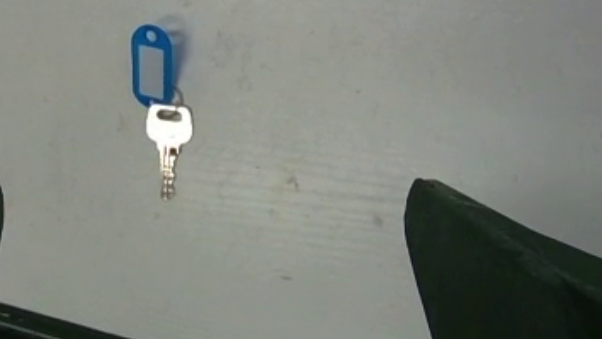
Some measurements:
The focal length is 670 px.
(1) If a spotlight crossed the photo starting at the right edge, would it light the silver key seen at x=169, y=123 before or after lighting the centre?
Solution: after
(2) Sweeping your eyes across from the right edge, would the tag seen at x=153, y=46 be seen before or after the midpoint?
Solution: after
